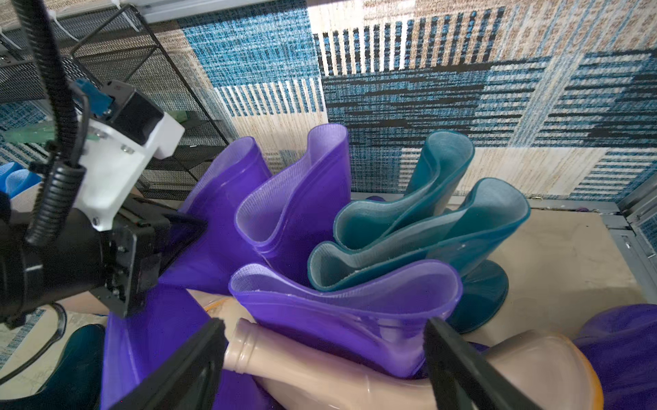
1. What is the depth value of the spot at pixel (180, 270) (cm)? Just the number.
24.6
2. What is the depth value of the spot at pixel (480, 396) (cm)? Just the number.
6.3
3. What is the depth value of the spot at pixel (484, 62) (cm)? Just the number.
33.0
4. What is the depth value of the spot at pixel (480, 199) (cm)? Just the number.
17.6
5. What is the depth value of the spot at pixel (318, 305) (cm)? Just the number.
15.8
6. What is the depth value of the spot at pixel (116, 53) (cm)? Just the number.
37.1
